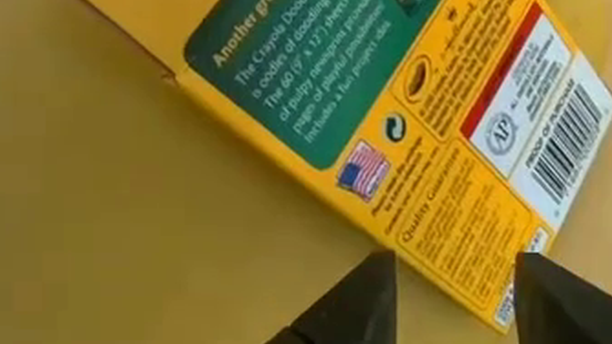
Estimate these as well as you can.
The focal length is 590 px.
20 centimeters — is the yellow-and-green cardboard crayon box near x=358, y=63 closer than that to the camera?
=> yep
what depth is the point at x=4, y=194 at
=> 10.2 centimeters
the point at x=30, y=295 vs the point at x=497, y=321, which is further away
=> the point at x=497, y=321
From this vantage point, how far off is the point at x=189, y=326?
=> 12.0 centimeters
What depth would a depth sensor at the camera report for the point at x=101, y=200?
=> 10.9 centimeters
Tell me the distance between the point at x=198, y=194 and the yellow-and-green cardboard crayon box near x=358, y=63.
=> 4.0 centimeters
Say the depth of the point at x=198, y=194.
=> 11.7 centimeters
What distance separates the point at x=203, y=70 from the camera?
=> 10.4 centimeters
